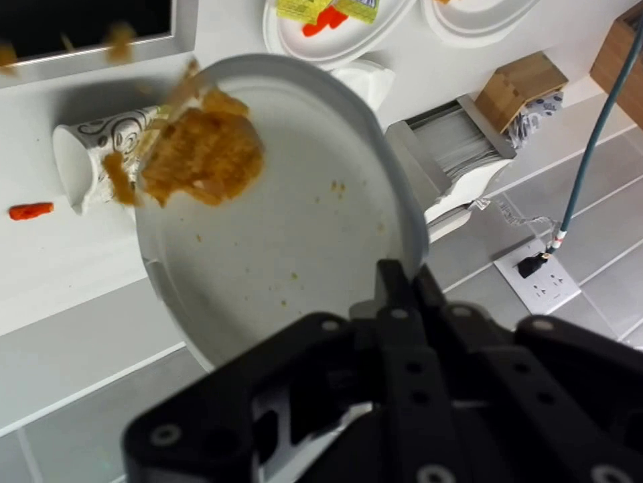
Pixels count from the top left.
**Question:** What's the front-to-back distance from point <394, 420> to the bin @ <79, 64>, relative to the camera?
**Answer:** 22.3 cm

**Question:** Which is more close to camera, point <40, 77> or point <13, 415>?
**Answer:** point <40, 77>

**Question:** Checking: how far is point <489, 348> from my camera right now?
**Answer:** 10.5 cm

